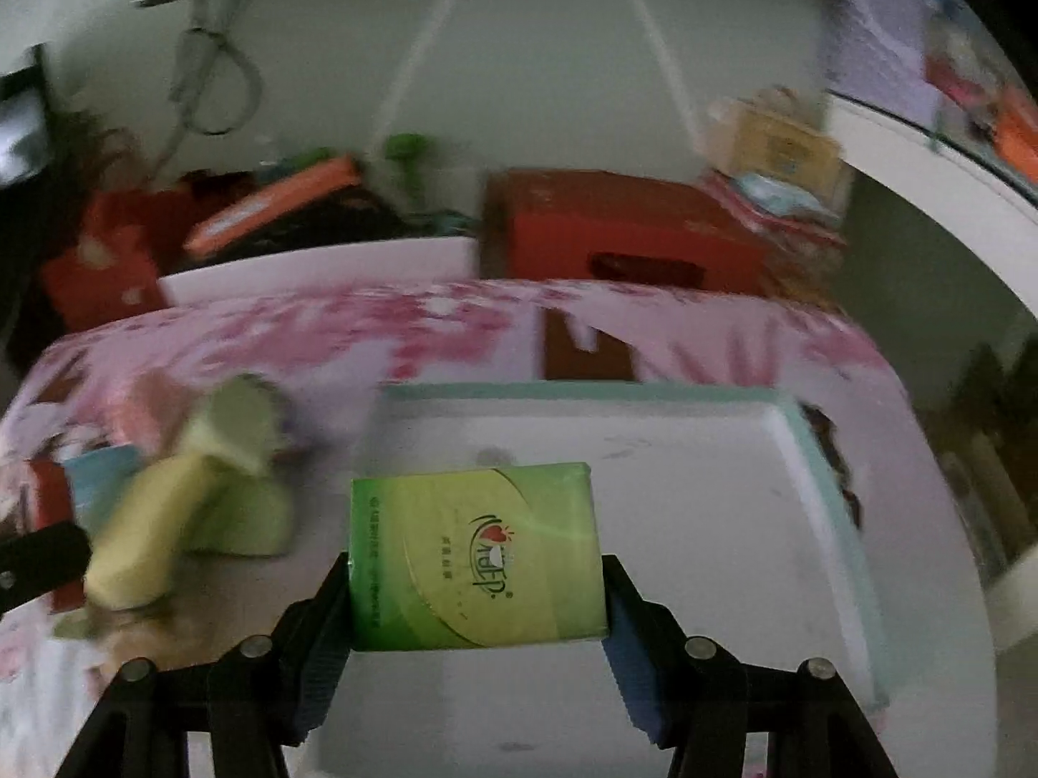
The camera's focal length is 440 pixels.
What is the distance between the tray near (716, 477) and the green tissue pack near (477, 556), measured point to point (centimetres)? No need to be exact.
~22 centimetres

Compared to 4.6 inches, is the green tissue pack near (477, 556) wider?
no

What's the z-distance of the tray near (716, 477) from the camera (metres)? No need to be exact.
~0.25 metres

